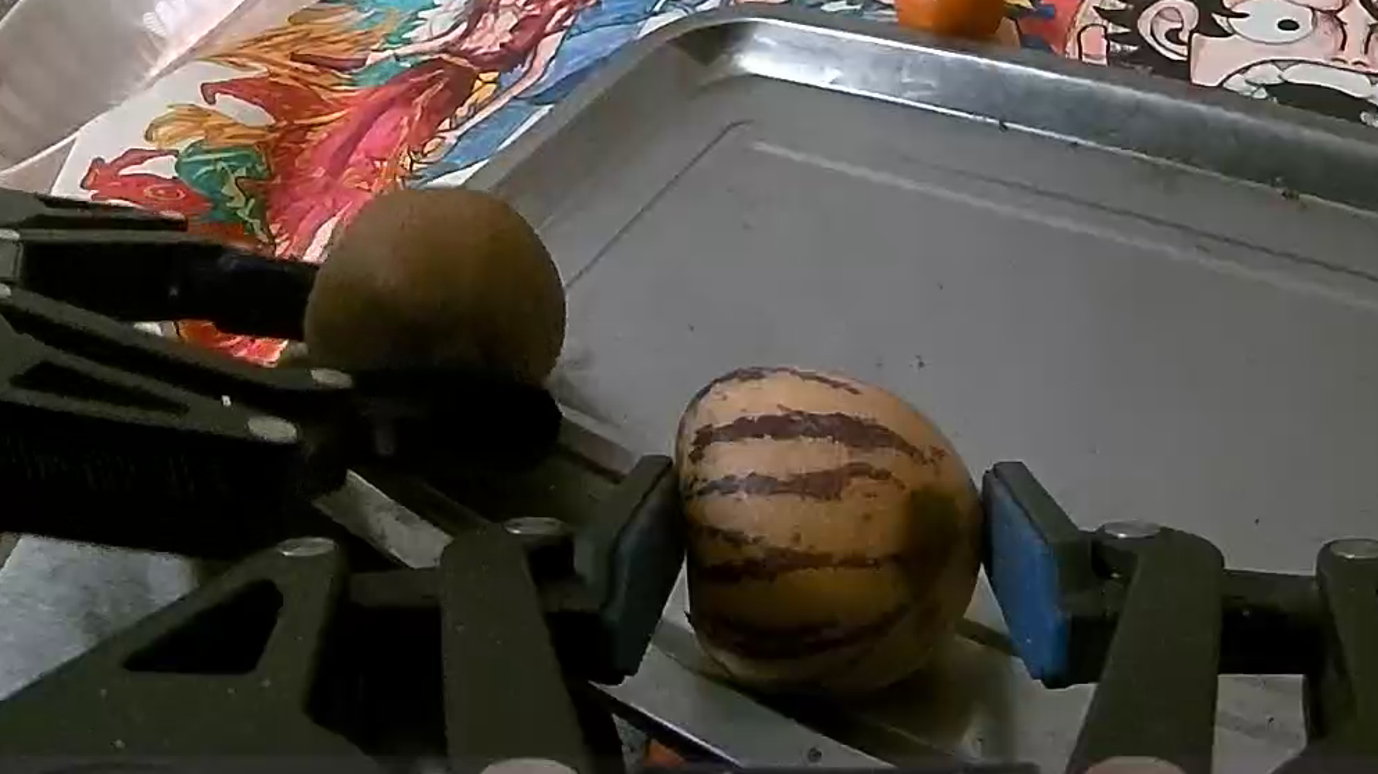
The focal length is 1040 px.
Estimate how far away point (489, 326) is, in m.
0.188
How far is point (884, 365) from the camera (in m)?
0.229
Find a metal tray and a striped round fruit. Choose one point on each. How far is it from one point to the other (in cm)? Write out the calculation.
Metal tray: pixel (1256, 329), depth: about 22.1 cm
Striped round fruit: pixel (833, 523), depth: about 12.3 cm
Gap in the image plane: about 9.7 cm
Depth gap = 22.1 - 12.3 = 9.8 cm
Total distance = sqrt(gap in the image plane^2 + depth gap^2) = sqrt(9.7^2 + 9.8^2) = 13.8 cm
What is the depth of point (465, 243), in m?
0.190
